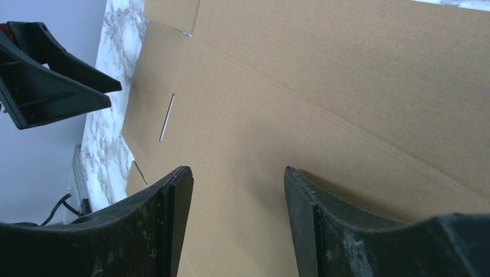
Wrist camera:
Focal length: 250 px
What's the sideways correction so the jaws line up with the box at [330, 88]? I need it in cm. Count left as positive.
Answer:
-5.2
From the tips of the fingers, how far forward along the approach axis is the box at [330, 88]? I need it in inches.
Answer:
1.1
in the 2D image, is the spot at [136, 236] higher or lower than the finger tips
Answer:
lower
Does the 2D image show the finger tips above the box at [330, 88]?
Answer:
no
